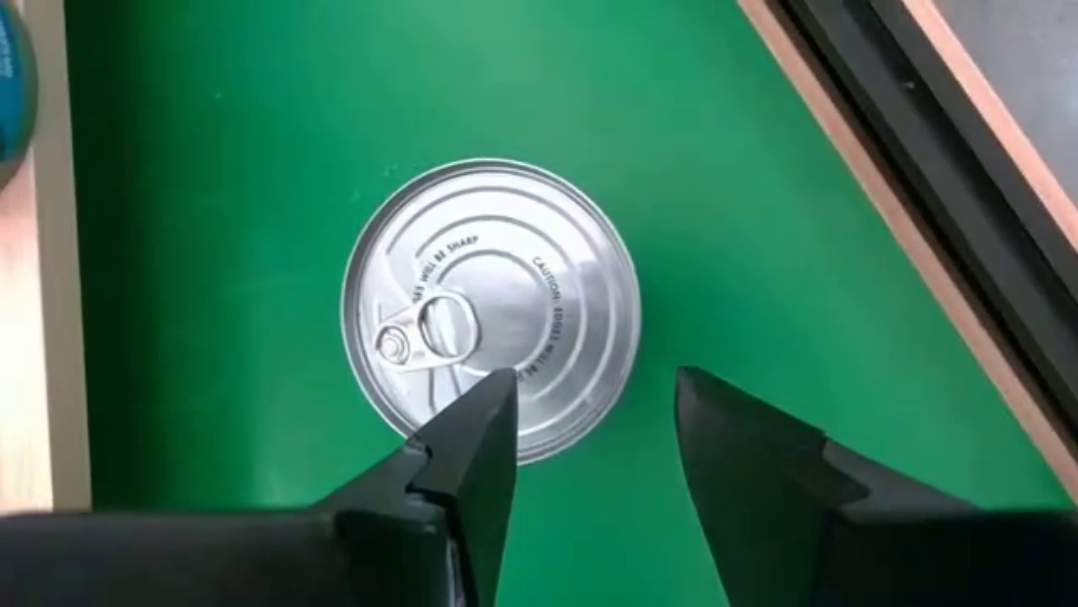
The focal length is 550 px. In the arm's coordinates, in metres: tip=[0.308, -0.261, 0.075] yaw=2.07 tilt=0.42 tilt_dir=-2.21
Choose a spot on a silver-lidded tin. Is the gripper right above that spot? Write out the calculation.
Silver-lidded tin: pixel (492, 285)
Where the gripper would land: (603, 378)
Gap right in the picture ≈ -0.029 m
Gap up in the picture ≈ 0.025 m
Picture right, in the arm's axes = (cos(yaw), sin(yaw)) = (cos(2.07), sin(2.07)) = (-0.479, 0.878)
Picture up, in the arm's axes = (-sin(yaw), cos(yaw)) = (-0.878, -0.479)
Move = gap right × picture right + gap up × picture up = -0.029 × (-0.479, 0.878) + 0.025 × (-0.878, -0.479) = (-0.008, -0.037) m
New position = tip + move = (0.308, -0.261) + (-0.008, -0.037) = (0.300, -0.298) m
Distance to move = √((-0.008)² + (-0.037)²) = 0.038 m
Lined up (within 0.02 m)? 0.038 ≥ 0.02, so no
